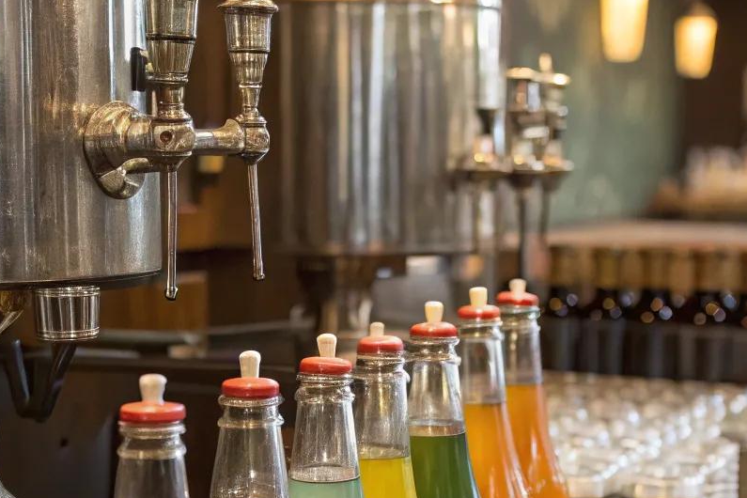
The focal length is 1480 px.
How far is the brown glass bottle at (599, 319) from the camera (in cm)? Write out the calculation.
Edge pixels: (607, 248), (599, 375)
Actual span: about 21.5 cm
Apparent span = sqrt((607 - 599)^2 + (375 - 248)^2) = 127 px
Depth = focal length * actual span / apparent span = 1480 * 21.5 / 127 = 250.6 cm
